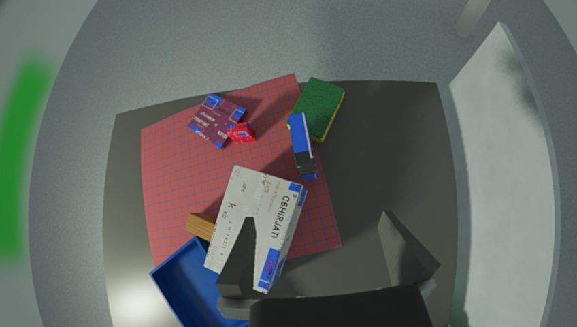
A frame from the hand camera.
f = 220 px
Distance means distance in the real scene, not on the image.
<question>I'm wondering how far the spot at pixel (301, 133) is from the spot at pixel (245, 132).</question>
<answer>14 cm</answer>
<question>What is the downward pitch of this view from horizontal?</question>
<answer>75 degrees</answer>
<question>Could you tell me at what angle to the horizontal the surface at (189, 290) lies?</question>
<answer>0 degrees</answer>
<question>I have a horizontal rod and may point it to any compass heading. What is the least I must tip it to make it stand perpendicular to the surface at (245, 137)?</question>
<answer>0 degrees</answer>
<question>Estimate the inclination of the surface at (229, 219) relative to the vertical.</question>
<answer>90 degrees</answer>
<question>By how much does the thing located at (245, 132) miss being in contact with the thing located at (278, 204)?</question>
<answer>6 cm</answer>
